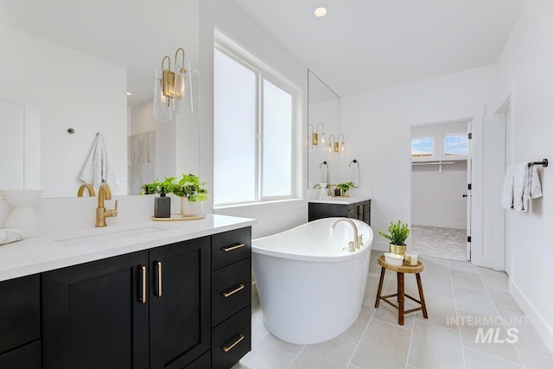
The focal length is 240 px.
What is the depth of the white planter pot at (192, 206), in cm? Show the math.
Opposite edges: (180, 207), (201, 207)
True size ≈ 14.9 cm
Size in the image = 201 - 180 = 21 px
Depth = focal length · true size / size in the image = 240 · 14.9 / 21 = 170.3 cm
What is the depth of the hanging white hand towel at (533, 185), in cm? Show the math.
Opposite edges: (528, 165), (528, 201)
True size ≈ 28.0 cm
Size in the image = 201 - 165 = 36 px
Depth = focal length · true size / size in the image = 240 · 28.0 / 36 = 186.7 cm
